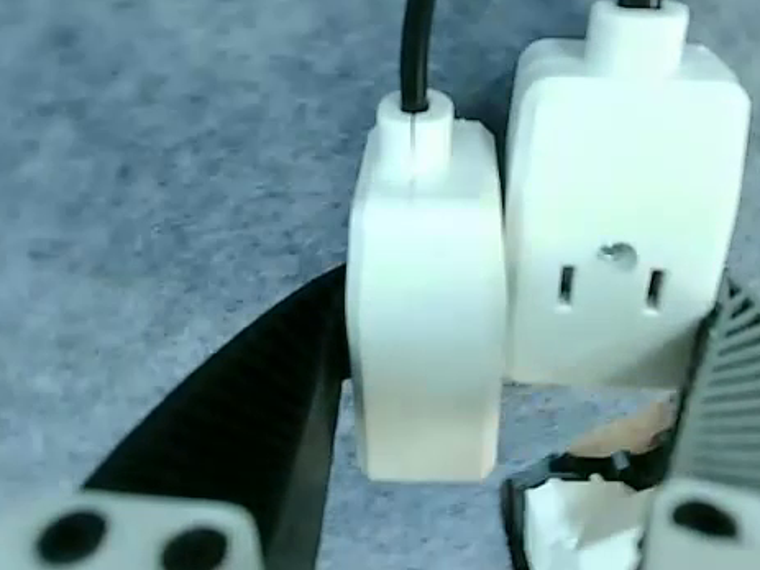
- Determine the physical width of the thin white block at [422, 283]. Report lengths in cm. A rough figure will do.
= 2
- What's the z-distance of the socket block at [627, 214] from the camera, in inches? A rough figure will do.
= 4
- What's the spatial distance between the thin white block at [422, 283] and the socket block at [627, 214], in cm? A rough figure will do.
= 3
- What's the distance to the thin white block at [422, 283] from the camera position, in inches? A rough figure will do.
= 4
